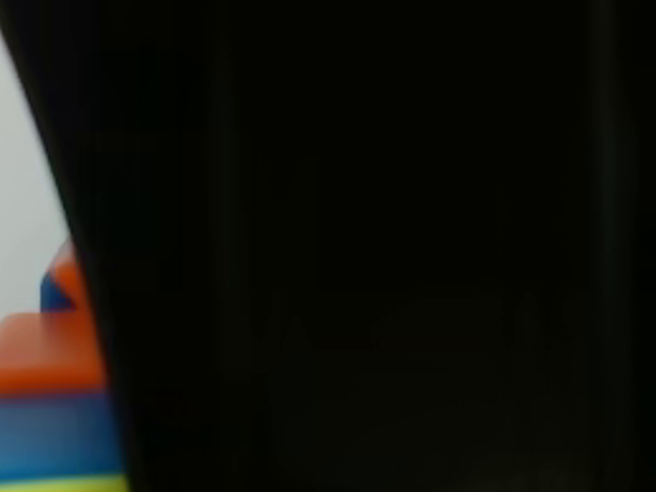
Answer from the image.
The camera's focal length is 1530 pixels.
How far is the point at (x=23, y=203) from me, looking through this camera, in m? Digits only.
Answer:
0.393
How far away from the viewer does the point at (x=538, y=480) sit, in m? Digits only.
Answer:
0.079
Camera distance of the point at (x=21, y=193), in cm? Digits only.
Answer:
39.4
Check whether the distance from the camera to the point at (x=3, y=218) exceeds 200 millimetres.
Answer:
yes
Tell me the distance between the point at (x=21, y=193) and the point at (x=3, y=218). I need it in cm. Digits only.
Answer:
0.8
